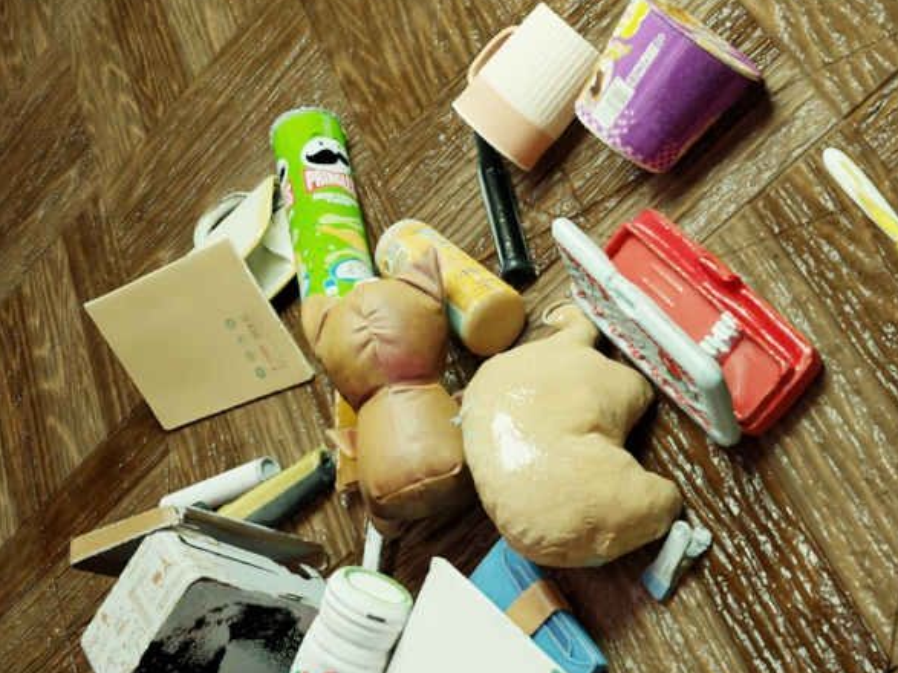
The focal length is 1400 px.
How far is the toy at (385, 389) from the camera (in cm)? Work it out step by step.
Edges: (366, 281), (446, 512)
Real size ≈ 18.3 cm
Apparent size = √((446 - 366)² + (512 - 281)²) = 244 px
Distance from the camera = focal length × real size / apparent size = 1400 × 18.3 / 244 = 105.0 cm
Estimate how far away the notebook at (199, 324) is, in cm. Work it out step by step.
Edges: (155, 269), (244, 404)
Real size ≈ 14.8 cm
Apparent size = √((244 - 155)² + (404 - 269)²) = 162 px
Distance from the camera = focal length × real size / apparent size = 1400 × 14.8 / 162 = 127.9 cm
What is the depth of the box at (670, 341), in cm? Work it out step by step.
Edges: (562, 217), (777, 422)
Real size ≈ 19.9 cm
Apparent size = √((777 - 562)² + (422 - 217)²) = 297 px
Distance from the camera = focal length × real size / apparent size = 1400 × 19.9 / 297 = 93.8 cm
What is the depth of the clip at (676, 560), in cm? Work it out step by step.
Edges: (701, 525), (645, 589)
Real size ≈ 5.6 cm
Apparent size = √((701 - 645)² + (589 - 525)²) = 85 px
Distance from the camera = focal length × real size / apparent size = 1400 × 5.6 / 85 = 92.2 cm
